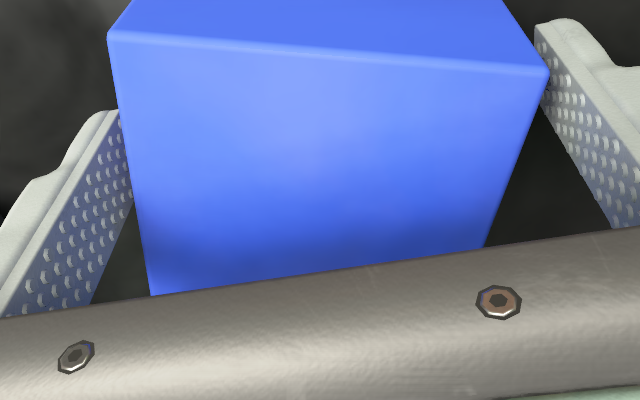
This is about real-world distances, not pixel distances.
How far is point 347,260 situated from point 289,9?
0.213 ft

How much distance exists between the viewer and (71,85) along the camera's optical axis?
18.0 cm

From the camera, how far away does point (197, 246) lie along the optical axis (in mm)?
143

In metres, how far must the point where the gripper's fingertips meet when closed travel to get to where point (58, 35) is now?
0.087

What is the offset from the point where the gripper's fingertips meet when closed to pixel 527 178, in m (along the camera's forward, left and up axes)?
(0.052, -0.076, -0.019)

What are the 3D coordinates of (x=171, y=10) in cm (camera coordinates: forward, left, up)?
(11.6, 3.2, 4.0)

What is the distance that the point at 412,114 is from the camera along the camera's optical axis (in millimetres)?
117

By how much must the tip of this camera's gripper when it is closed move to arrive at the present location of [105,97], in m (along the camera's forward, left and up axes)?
(0.032, 0.073, 0.007)

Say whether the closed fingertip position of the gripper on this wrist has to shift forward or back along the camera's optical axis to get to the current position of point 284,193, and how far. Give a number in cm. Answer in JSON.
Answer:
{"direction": "back", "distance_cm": 1.9}

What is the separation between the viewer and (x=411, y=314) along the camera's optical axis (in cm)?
6.1

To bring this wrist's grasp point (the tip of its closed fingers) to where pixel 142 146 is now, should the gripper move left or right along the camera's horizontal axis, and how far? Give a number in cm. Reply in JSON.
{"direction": "left", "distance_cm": 4.1}

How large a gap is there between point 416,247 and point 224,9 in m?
0.075

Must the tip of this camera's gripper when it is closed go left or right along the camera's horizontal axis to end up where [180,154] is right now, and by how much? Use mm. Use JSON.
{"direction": "left", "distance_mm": 33}

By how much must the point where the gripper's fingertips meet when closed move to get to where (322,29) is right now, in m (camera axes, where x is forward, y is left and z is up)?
(-0.035, 0.001, 0.009)

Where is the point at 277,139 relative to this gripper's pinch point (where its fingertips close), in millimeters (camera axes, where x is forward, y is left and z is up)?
(-29, 11, -14)

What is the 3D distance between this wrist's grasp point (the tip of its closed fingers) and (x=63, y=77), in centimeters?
9.0

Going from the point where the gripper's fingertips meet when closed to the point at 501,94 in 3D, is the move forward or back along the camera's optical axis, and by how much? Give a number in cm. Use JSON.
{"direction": "back", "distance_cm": 3.7}

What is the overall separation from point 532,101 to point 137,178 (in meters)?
0.090

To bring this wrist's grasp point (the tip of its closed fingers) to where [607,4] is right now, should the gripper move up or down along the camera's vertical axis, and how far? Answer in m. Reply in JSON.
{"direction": "up", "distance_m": 0.030}

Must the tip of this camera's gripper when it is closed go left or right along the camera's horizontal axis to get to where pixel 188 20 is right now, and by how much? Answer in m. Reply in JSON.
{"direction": "left", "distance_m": 0.028}
